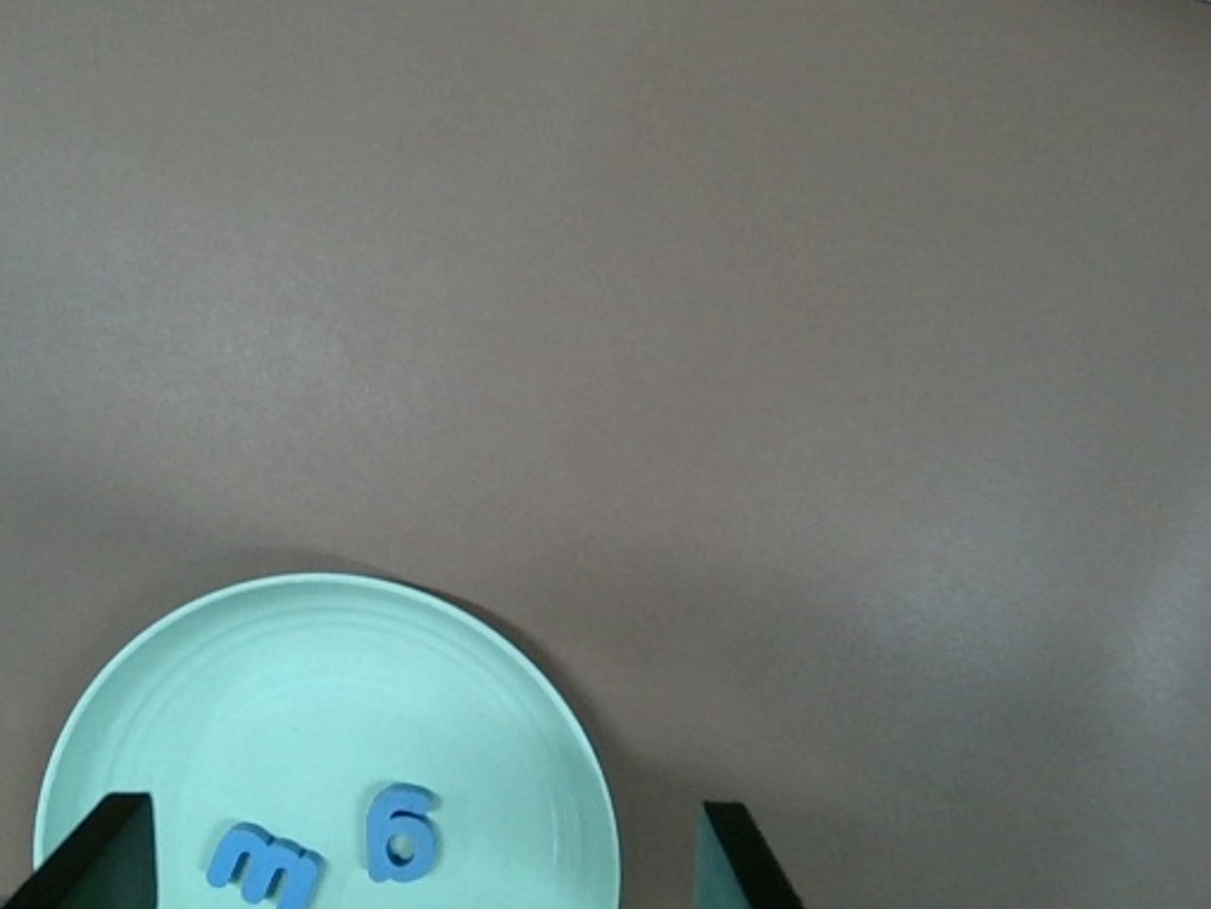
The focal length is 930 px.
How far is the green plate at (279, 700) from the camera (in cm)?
31.6
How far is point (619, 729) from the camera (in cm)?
33.2
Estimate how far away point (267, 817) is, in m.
0.33
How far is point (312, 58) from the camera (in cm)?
33.3
